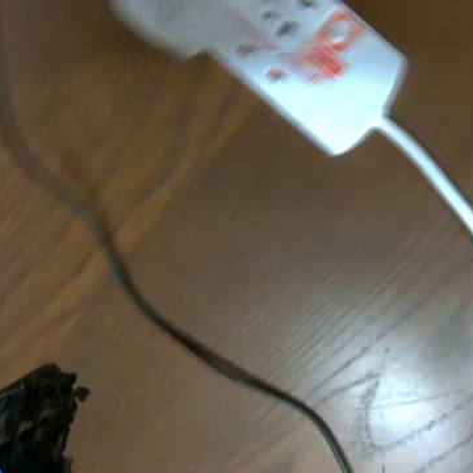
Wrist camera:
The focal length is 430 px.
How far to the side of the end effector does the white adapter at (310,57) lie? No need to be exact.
right 23 mm
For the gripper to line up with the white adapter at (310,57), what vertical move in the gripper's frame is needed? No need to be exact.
up 63 mm
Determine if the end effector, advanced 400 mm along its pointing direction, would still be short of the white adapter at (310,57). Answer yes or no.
no
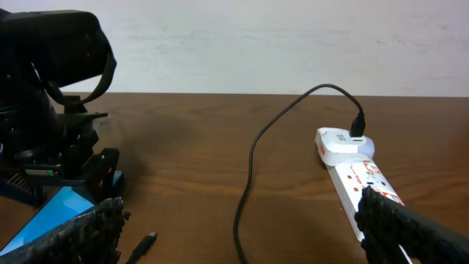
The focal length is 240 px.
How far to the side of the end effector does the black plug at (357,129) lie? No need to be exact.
right 166 mm
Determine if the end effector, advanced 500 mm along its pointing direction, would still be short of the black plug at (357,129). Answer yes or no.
no
